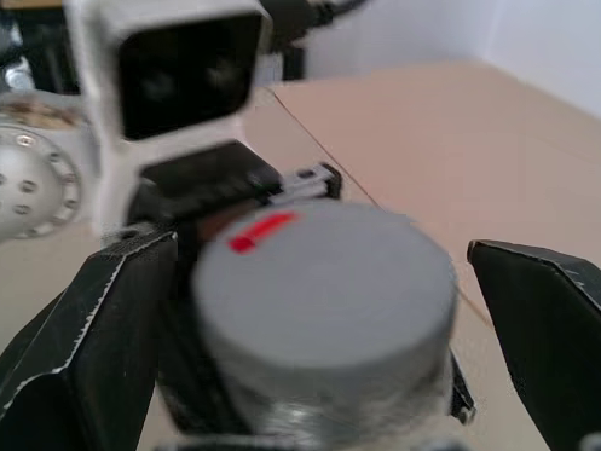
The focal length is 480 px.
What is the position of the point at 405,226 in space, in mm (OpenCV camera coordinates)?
(23, 0, 104)

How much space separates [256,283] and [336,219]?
26 mm

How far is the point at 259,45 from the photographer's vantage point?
0.124 metres

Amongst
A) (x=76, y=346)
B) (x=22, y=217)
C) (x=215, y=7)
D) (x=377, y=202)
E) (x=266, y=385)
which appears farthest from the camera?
(x=377, y=202)

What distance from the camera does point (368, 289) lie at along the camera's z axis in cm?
8.8

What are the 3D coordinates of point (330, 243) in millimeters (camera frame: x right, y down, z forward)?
(6, 4, 100)

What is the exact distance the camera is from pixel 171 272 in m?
0.097

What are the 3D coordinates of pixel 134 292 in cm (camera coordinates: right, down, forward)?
(-2.7, 1.1, 7.7)

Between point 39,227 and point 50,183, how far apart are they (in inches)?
1.00

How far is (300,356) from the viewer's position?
77mm

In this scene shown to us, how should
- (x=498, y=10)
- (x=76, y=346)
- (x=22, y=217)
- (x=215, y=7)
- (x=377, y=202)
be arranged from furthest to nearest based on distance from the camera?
(x=498, y=10) → (x=377, y=202) → (x=22, y=217) → (x=215, y=7) → (x=76, y=346)

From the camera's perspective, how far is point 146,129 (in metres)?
0.129

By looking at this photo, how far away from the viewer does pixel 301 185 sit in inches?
5.95

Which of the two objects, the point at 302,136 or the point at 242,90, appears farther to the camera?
the point at 302,136

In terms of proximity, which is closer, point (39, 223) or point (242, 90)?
point (242, 90)

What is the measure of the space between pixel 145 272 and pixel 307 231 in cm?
3.6

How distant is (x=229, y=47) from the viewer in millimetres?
119

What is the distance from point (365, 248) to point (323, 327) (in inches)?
0.91

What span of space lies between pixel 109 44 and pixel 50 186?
11.2 centimetres

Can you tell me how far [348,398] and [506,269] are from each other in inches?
1.52

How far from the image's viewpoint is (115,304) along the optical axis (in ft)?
0.228

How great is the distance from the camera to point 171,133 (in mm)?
135

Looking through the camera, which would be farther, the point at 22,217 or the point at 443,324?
the point at 22,217
